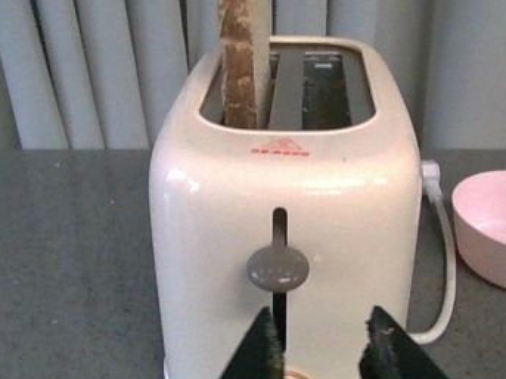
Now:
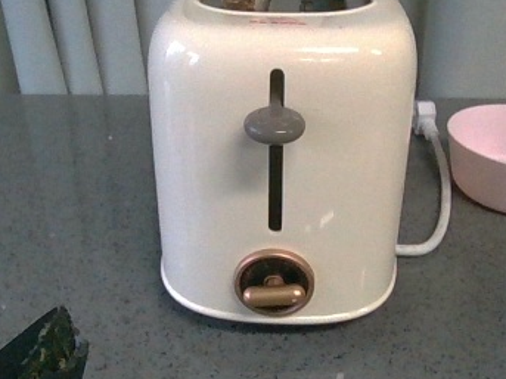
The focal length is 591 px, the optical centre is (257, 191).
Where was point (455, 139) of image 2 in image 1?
[460, 215]
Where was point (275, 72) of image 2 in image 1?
[277, 211]
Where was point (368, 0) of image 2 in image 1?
[371, 107]
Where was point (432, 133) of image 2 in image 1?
[437, 197]
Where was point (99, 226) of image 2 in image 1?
[101, 310]
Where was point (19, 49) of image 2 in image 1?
[20, 106]
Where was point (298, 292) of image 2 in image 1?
out of view
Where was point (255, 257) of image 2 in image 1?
hidden
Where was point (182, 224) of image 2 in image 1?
[185, 342]
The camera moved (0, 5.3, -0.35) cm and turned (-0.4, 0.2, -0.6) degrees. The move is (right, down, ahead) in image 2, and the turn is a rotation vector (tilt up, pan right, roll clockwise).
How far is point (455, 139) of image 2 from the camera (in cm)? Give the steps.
Same point in image 1: (460, 215)
Lens distortion: small
With the camera's turn undone = (460, 215) rotated by (0.4, -0.2, 0.6) degrees = (457, 213)
Parallax in y = 213 - 139 = 74 px
Pixels from centre = 213 - 191 = 22 px
Depth = (focal length * move down - pixels from centre * move ahead) / parallax = (591 * 5.3 - 22 * (-0.35)) / 74 = (3132.3 - (-7.7)) / 74 = 3140 / 74 = 42.4 cm
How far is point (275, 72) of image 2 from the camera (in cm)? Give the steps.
Same point in image 1: (277, 211)
Lens distortion: small
With the camera's turn undone = (277, 211) rotated by (0.4, -0.2, 0.6) degrees = (275, 207)
Parallax in y = 207 - 72 = 135 px
Pixels from centre = 207 - 191 = 16 px
Depth = (focal length * move down - pixels from centre * move ahead) / parallax = (591 * 5.3 - 16 * (-0.35)) / 135 = (3132.3 - (-5.6)) / 135 = 3137.9 / 135 = 23.2 cm
